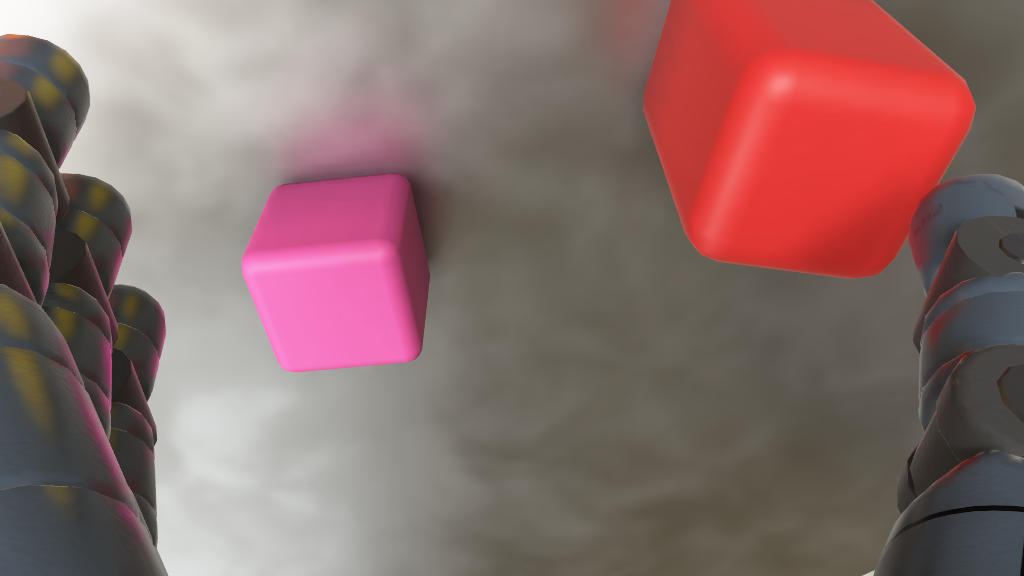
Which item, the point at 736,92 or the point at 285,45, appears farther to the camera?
the point at 285,45

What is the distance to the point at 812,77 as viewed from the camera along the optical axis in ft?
0.537

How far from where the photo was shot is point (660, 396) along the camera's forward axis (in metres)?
0.346

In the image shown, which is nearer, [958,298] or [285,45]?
[958,298]

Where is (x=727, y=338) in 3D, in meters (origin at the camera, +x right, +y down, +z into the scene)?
(0.089, 0.021, 0.325)

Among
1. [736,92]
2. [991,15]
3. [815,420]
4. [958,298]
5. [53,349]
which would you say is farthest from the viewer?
[815,420]

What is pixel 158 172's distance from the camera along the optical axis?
27.3 cm

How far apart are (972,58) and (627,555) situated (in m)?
0.286

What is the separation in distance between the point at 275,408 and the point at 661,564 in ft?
0.731

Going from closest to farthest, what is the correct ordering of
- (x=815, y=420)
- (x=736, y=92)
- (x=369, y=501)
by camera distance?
(x=736, y=92) → (x=815, y=420) → (x=369, y=501)

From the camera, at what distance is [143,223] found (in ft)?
0.939

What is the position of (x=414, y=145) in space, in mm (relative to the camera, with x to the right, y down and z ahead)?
(-33, -49, 269)

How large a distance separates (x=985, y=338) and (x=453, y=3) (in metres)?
0.186

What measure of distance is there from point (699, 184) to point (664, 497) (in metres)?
0.242

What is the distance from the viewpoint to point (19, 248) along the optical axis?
8.0 cm

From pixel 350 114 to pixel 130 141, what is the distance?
76 mm

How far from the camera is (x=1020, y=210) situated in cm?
12.2

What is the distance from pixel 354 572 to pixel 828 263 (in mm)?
326

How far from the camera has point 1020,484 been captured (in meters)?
0.077

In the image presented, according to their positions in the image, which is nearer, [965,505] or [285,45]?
[965,505]

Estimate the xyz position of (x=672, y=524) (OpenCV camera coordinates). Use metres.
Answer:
(0.082, 0.121, 0.403)

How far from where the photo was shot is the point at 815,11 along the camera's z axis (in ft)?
0.626

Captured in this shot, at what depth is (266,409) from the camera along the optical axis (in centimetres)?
34.7
